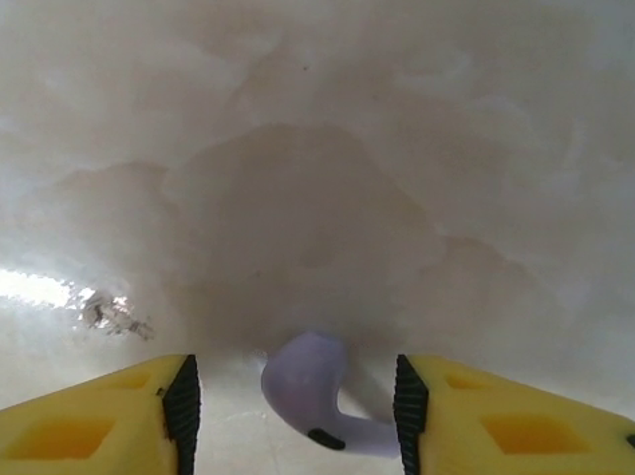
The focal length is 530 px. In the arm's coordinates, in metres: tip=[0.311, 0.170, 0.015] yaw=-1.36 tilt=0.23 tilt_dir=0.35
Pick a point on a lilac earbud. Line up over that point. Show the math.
Lilac earbud: pixel (302, 376)
Going straight down, the gripper lands at: (298, 378)
Gap right in the image ≈ 0.000 m
Gap up in the image ≈ 0.000 m
Image right, in the arm's axes = (cos(yaw), sin(yaw)) = (cos(-1.36), sin(-1.36)) = (0.209, -0.978)
Image up, in the arm's axes = (-sin(yaw), cos(yaw)) = (0.978, 0.209)
Move = gap right × image right + gap up × image up = 0.000 × (0.209, -0.978) + 0.000 × (0.978, 0.209) = (0.000, 0.000) m
Goal = tip + move = (0.311, 0.170) + (0.000, 0.000) = (0.311, 0.170) m
Length of the move = √(0.000² + 0.000²) = 0.000 m
Lined up already (within 0.02 m)? 0.000 < 0.02, so yes
